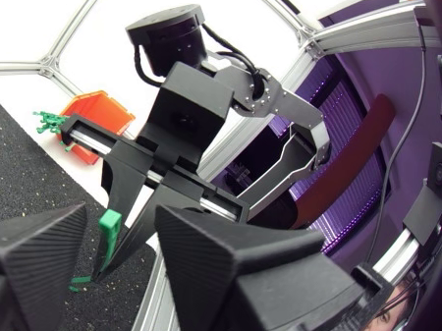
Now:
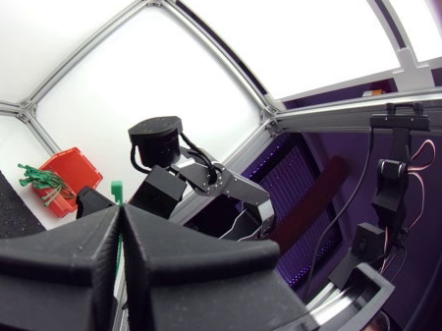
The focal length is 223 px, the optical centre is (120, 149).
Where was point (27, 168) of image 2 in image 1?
[42, 114]
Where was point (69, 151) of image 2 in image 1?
[94, 94]
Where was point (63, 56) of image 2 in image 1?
[74, 4]
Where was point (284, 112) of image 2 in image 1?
[322, 30]
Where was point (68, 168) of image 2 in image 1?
[93, 111]
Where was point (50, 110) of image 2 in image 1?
[73, 60]
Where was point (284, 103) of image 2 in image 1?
[320, 21]
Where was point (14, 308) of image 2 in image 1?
on the gripper
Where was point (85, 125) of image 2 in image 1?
[111, 67]
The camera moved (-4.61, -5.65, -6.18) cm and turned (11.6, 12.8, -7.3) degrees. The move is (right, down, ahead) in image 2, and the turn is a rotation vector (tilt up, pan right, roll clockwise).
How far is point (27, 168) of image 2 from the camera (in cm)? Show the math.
Same point in image 1: (42, 114)
Lens distortion: too large to triangulate
Depth ≈ 47.7 cm
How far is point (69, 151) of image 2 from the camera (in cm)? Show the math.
Same point in image 1: (94, 94)
Lens distortion: small
With the camera's turn undone = (94, 94) rotated by (-11.6, -12.8, 7.3) degrees = (48, 133)
Shift in x = 48 - 69 = -21 px
Pixels from centre = 48 - 120 = -72 px
Depth = (focal length × move right - pixels from centre × move ahead) / shift = (223 × (-4.61) - (-72) × (-6.18)) / (-21) = (-1028.03 - 444.96) / (-21) = -1472.99 / (-21) = 70.1 cm
